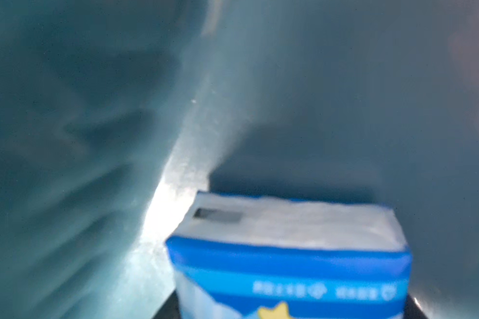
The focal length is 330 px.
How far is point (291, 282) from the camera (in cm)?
6.6
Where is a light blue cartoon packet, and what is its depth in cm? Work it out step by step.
Location: (294, 273)
Endpoints: (180, 309), (402, 309)
Span in pixels = 402 - 180 = 222 px
Actual span ≈ 4.7 cm
Depth = focal length * actual span / span in pixels = 330 * 4.7 / 222 = 7.0 cm
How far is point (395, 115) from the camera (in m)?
0.081
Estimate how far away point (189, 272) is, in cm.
6.8
